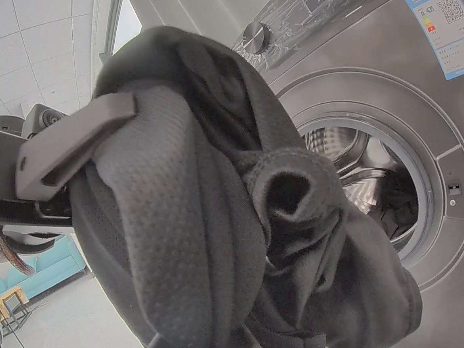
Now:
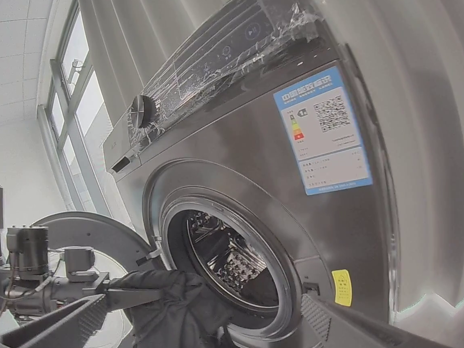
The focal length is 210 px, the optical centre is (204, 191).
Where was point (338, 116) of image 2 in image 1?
[456, 10]
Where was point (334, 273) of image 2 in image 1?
out of view
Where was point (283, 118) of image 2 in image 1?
[415, 14]
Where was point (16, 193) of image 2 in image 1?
hidden
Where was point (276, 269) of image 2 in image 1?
[419, 171]
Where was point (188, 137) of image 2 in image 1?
[318, 48]
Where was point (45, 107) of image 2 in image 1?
hidden
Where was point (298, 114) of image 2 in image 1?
[427, 10]
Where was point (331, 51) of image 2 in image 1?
out of view
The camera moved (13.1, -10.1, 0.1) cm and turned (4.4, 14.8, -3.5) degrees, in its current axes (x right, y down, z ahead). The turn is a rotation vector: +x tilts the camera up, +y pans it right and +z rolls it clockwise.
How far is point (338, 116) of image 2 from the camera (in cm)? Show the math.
Same point in image 1: (456, 10)
Lens distortion: too large to triangulate
Estimated depth ≈ 15.9 cm
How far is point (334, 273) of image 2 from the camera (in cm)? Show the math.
Same point in image 1: out of view, so can't triangulate
Estimated depth ≈ 20.7 cm
